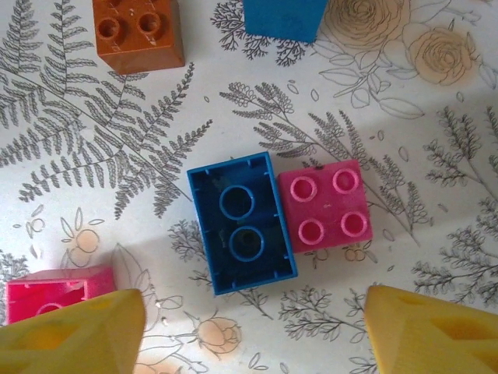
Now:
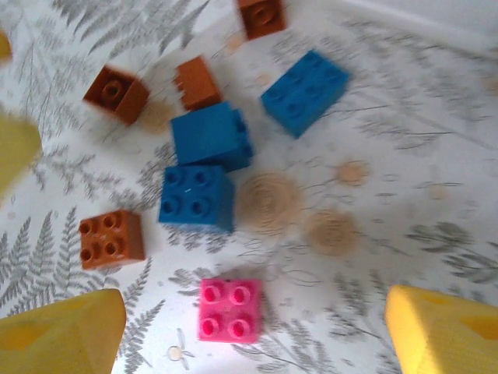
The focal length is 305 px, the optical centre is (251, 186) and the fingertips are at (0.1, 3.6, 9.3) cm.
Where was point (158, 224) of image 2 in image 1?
[205, 20]
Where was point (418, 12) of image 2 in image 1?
out of view
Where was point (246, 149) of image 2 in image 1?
out of view
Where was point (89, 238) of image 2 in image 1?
[111, 11]
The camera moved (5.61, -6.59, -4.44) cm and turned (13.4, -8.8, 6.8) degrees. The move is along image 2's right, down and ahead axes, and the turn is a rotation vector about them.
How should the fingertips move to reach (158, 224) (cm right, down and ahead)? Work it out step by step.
Match in image 1: (205, 20)
Lens distortion: small
With the camera's turn undone = (205, 20) rotated by (-13.4, 8.8, -6.8) degrees = (241, 108)
Shift in y = 108 − 224 = -116 px
Pixels from centre = 108 − 186 = -78 px
Depth = (focal length × move down − pixels from centre × move ahead) ÷ shift = (305 × (-6.59) − (-78) × (-4.44)) ÷ (-116) = (-2009.95 − 346.32) ÷ (-116) = -2356.27 ÷ (-116) = 20.3 cm
Right of the camera = (x − centre x) × depth ÷ focal length = (158 − 251) × 20.3 ÷ 305 = -6.2 cm
Down from the camera = (y − centre y) × depth ÷ focal length = (224 − 186) × 20.3 ÷ 305 = 2.5 cm
From the fingertips = (right, down, depth) − fingertips = (-6.2, 2.5, 20.3) − (0.1, 3.6, 9.3) = (-6.3, -1.1, 11.0) cm
Would the fingertips close on that exact spot? no
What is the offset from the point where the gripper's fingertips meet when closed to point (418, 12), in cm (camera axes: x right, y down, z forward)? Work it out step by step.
Match in image 1: out of view, so can't triangulate
Estimated depth ≈ 16.8 cm
Right of the camera ≈ 9.3 cm
Down from the camera ≈ -9.7 cm
From the fingertips = (right, down, depth) − fingertips = (9.3, -9.7, 16.8) − (0.1, 3.6, 9.3) = (9.2, -13.3, 7.5) cm
Would the fingertips close on that exact spot? no
